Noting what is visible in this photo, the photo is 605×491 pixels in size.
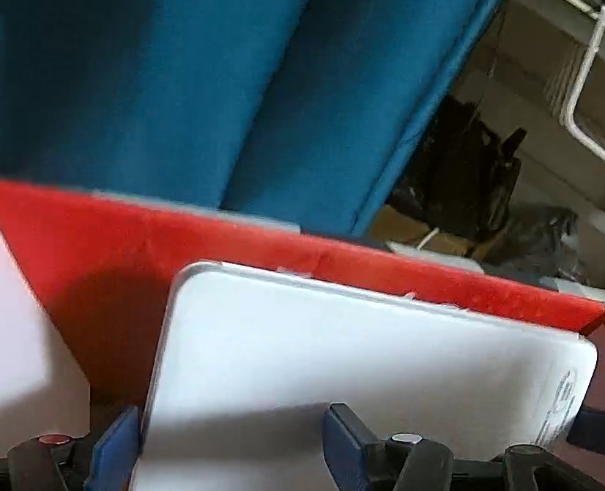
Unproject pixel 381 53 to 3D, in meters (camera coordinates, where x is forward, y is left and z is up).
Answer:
(0.329, -0.052, 0.121)

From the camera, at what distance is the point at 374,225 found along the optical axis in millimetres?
738

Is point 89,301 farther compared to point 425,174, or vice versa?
point 425,174

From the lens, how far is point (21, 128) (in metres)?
0.315

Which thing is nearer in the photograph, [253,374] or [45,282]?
[253,374]

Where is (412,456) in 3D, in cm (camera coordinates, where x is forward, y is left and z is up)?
(9.6, -2.1, -3.9)

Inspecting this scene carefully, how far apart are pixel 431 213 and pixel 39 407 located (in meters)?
0.638

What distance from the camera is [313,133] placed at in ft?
1.224

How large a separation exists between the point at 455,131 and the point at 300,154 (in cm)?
51.1

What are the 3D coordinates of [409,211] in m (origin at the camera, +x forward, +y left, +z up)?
(0.738, -0.146, 0.048)

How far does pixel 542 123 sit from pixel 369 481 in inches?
39.66

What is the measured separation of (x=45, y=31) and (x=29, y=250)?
154 mm

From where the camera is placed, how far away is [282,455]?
15.1 cm

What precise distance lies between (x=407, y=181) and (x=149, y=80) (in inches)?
20.16

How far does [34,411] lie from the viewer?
0.591 feet

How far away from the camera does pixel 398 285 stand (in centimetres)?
22.2

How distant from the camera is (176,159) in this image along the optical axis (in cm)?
34.7

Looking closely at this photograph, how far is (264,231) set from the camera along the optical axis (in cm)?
19.3

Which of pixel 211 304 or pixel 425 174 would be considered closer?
pixel 211 304

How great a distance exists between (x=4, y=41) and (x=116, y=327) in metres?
0.188

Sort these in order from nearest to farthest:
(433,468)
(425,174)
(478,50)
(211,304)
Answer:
(433,468) < (211,304) < (425,174) < (478,50)

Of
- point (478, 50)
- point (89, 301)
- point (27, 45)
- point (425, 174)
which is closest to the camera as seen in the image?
point (89, 301)

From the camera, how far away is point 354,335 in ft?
0.508
